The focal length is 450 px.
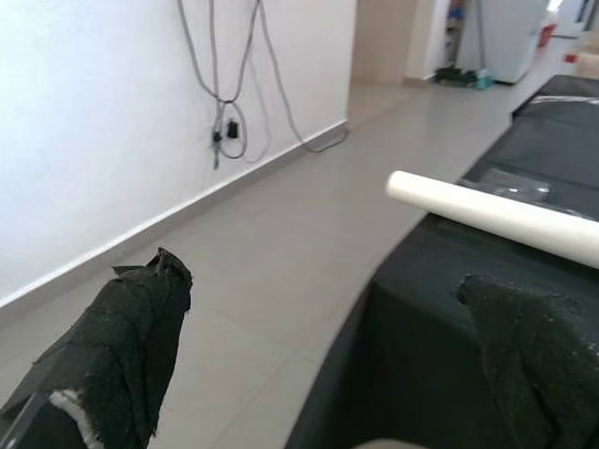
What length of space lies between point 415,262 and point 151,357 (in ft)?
0.85

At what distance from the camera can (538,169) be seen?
0.45 meters

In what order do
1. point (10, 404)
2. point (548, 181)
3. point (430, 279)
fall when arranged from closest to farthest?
point (10, 404)
point (430, 279)
point (548, 181)

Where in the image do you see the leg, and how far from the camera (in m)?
(520, 230), 0.325 m

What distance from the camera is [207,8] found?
1.37m

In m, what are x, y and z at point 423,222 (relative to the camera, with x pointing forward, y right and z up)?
(0.380, 0.104, 0.002)

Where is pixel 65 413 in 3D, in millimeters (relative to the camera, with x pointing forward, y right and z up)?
(58, -30, -24)

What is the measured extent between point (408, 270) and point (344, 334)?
60mm

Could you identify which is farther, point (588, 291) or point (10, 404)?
point (588, 291)

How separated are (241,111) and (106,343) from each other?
5.425 ft

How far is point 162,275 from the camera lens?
88 millimetres

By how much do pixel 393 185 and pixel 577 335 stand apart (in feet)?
1.09

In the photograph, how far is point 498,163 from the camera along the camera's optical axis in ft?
1.52

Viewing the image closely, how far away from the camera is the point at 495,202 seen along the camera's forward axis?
34.5 centimetres

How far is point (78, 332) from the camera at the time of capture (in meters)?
0.07

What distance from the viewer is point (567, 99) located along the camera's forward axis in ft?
2.20

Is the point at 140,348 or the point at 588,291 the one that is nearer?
the point at 140,348

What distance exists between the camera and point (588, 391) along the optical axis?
0.06 m
